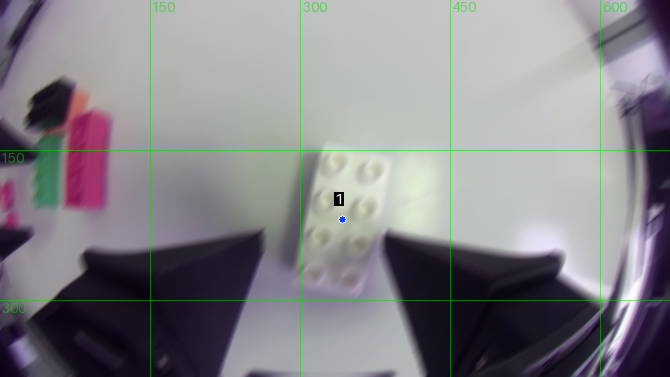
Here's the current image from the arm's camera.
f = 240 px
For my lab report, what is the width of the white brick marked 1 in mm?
33 mm, roughly.

